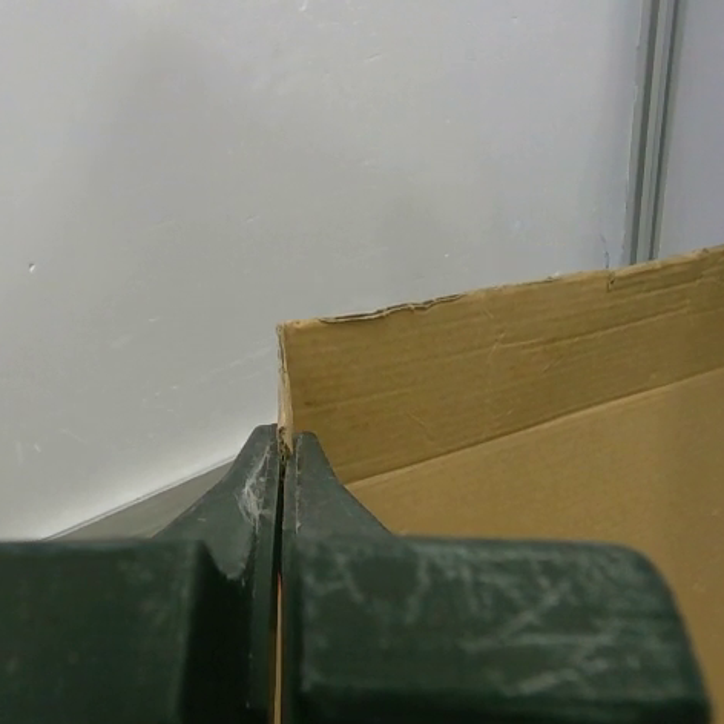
finger-to-cardboard seen at x=582, y=405 gap: 12 cm
